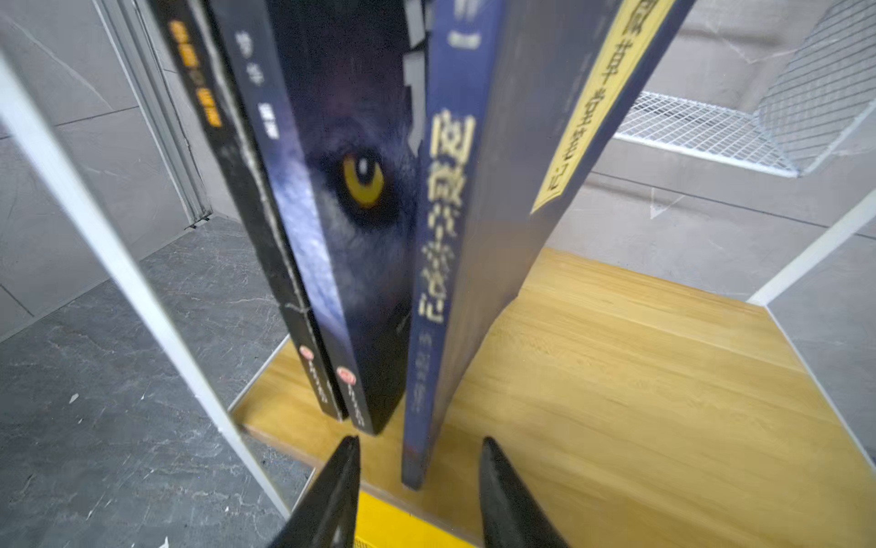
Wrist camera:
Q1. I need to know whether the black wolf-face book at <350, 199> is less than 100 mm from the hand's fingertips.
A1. yep

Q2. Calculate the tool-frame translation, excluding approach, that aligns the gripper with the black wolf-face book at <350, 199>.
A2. 17 mm left; 67 mm up

